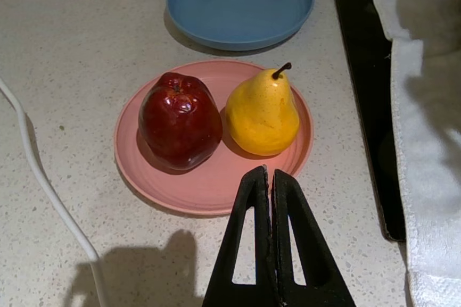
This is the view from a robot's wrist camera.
Sweeping a sheet leftward across the whole view, which ends up covered first: the red apple or the yellow pear? Format: JSON -> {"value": "the yellow pear"}
If this photo were mirrored by mistake, on which side of the yellow pear would the red apple appear, left or right? Format: JSON -> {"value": "right"}
